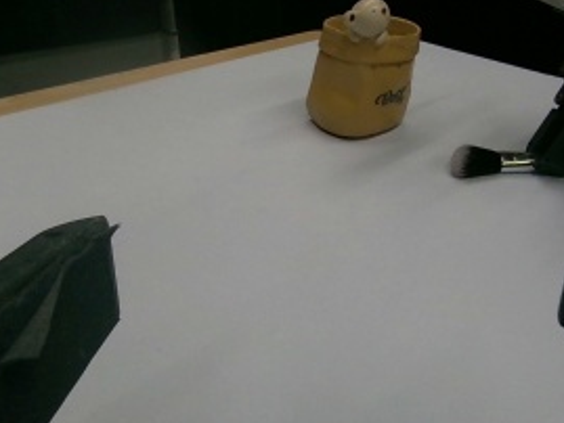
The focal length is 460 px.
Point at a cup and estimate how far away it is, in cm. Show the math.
Pixel: (361, 82)
Edge pixels: (314, 67), (409, 84)
Apparent size = √((409 - 314)² + (84 - 67)²) = 97 px
Physical size ≈ 7.5 cm
Distance = focal length · physical size / apparent size = 460 · 7.5 / 97 = 35.6 cm
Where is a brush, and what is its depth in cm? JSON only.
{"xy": [479, 162], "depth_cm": 31.0}
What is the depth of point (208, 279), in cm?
22.8
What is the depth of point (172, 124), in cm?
37.5
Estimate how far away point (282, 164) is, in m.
0.325
